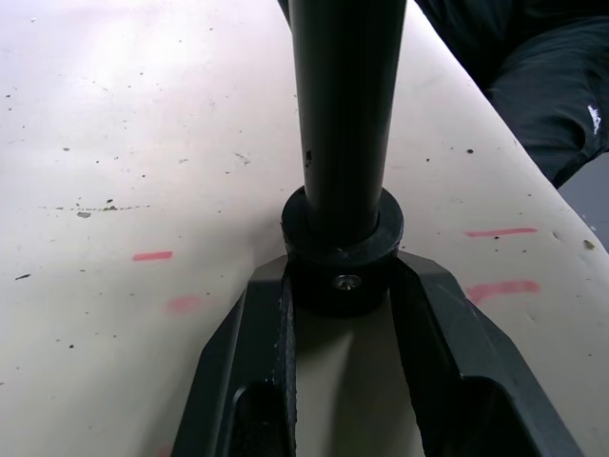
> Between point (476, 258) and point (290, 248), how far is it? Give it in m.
Approximately 0.060 m.
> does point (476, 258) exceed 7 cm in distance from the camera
yes
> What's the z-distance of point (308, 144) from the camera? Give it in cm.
I'd say 6.9 cm.
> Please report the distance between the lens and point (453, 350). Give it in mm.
Depth: 61 mm.
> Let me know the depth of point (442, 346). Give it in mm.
It's 62 mm away.
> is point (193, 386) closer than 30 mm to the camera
no
